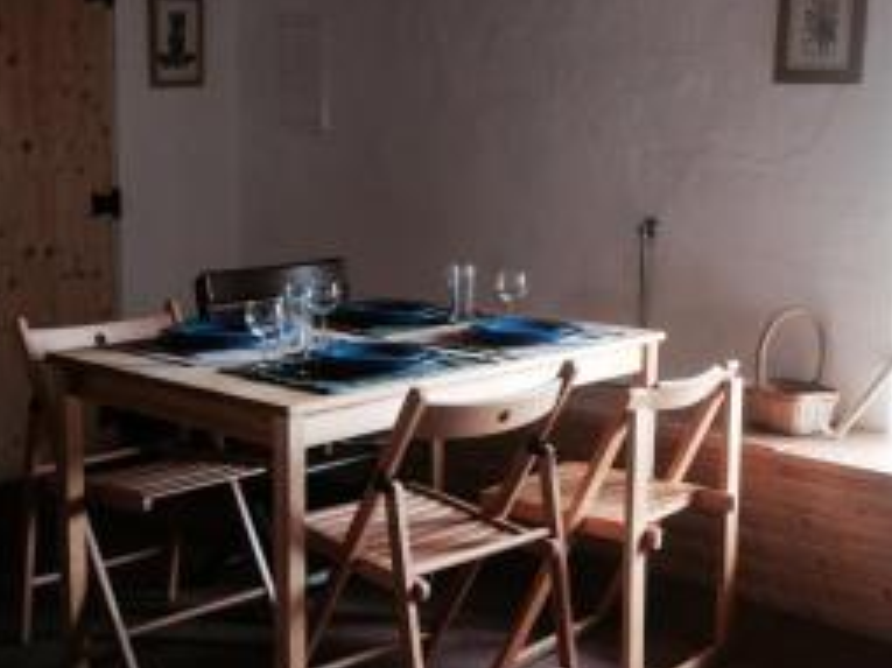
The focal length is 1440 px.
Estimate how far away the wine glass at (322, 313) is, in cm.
378.4
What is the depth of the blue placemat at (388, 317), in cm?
389.3
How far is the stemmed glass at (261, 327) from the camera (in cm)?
346.0
